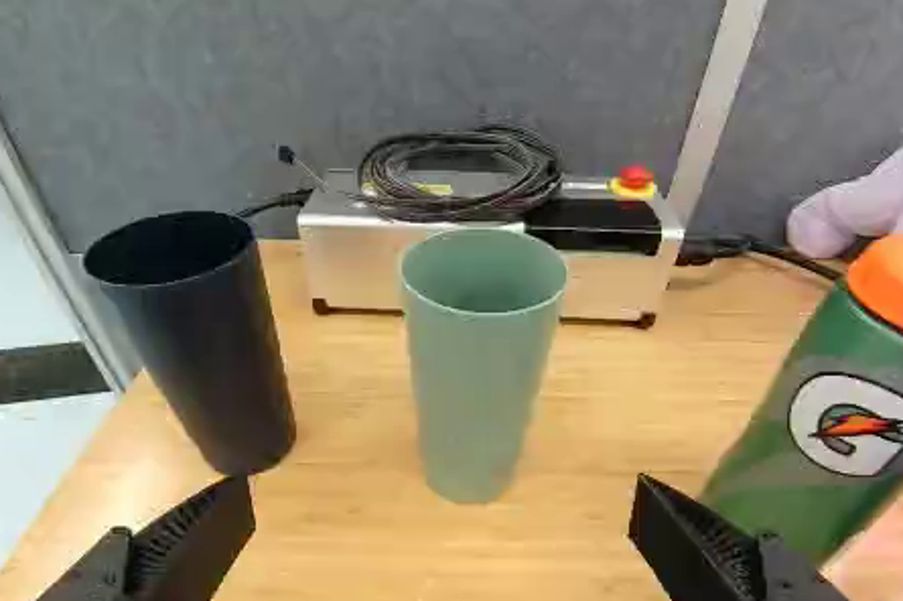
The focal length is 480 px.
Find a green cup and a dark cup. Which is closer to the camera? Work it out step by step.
Green cup: at (481, 285), depth ≈ 30.8 cm
Dark cup: at (171, 309), depth ≈ 24.5 cm
Comparison: 24.5 < 30.8
Answer: dark cup
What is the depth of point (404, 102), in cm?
55.7
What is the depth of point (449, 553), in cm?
31.3
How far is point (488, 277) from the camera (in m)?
0.304
